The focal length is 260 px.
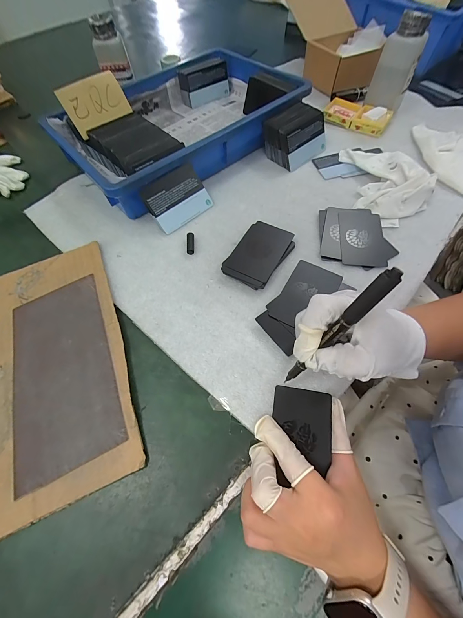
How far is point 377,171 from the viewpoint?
1.280 ft

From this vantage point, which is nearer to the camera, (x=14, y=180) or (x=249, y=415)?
(x=249, y=415)

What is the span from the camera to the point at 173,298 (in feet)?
1.020

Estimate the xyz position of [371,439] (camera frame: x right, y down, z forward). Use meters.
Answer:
(0.161, 0.149, 0.302)

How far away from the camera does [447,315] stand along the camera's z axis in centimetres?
25.5

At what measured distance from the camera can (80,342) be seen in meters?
0.281

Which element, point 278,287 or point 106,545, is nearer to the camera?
point 106,545

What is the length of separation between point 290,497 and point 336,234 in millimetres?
297

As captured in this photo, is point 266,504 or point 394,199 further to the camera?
point 394,199

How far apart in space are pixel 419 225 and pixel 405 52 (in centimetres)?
29.3

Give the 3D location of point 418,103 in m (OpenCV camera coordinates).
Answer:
(0.353, -0.387, 0.497)

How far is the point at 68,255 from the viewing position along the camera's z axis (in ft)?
1.133

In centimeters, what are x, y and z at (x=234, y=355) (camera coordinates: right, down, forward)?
(0.3, 4.8, 27.5)

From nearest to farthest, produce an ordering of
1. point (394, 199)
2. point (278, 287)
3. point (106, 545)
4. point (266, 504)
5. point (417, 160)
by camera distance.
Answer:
point (266, 504), point (106, 545), point (278, 287), point (394, 199), point (417, 160)

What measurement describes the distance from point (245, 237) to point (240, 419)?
214mm

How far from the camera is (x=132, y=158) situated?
0.362 meters

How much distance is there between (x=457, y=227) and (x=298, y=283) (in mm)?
248

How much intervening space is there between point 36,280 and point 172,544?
1.044ft

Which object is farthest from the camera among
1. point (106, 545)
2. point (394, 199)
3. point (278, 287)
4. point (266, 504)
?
point (394, 199)

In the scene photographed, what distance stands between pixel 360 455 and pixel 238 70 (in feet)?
2.122

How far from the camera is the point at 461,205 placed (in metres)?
0.373

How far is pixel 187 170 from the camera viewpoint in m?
0.357

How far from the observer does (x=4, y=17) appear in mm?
877
